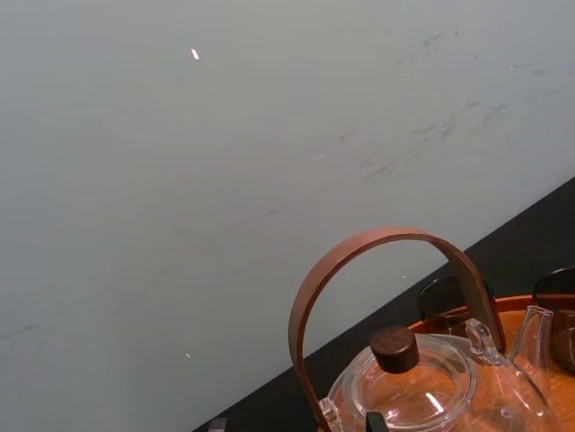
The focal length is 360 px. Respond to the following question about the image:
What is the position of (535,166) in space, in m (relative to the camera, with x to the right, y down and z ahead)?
(0.359, -0.074, 0.518)

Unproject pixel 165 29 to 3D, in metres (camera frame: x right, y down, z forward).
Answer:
(-0.125, -0.187, 0.353)

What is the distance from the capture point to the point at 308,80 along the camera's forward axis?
40.0 cm

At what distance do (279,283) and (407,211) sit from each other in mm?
192

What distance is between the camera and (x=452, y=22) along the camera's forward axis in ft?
1.42

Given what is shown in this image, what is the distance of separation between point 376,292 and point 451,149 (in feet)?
0.70

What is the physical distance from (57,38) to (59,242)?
7.84 inches

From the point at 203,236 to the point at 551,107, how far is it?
1.696 ft

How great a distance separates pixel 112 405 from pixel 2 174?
0.28m

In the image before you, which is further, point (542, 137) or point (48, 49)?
point (542, 137)

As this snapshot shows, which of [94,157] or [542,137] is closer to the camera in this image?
[94,157]

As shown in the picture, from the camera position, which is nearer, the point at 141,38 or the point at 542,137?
the point at 141,38

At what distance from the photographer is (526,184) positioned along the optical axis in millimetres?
520

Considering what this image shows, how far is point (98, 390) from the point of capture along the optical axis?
1.334ft

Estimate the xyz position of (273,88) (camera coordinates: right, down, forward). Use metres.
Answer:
(-0.019, -0.140, 0.392)

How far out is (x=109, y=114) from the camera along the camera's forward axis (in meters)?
0.35

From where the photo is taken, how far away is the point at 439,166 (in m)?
0.47

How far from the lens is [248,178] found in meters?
0.41

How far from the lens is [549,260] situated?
1.317 ft

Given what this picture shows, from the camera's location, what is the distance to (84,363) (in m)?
0.40

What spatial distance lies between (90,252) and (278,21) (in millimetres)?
317
